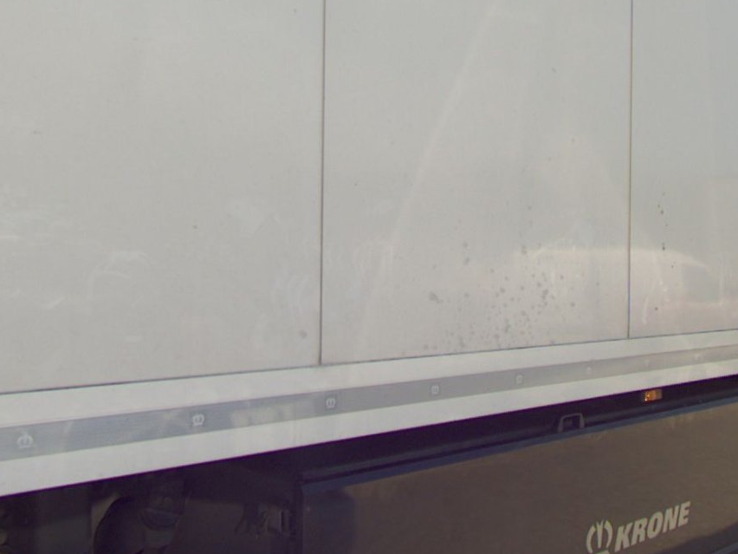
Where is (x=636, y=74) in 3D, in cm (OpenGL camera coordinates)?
(81, 59, -261)

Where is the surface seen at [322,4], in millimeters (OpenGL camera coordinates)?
(-80, 455, -1485)

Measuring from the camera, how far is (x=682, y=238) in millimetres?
2802

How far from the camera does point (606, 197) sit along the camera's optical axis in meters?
2.57

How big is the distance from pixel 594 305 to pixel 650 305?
0.29m

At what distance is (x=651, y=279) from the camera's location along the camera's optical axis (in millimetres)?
2697

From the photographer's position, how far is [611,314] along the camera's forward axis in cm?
255

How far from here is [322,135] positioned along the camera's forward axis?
62.8 inches

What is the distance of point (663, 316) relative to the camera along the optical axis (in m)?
2.77

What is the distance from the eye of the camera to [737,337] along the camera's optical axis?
297cm

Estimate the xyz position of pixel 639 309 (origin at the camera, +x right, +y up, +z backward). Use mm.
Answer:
(826, -92, -2647)

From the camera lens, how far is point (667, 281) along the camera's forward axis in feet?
9.09

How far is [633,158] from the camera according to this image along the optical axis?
2.64 meters
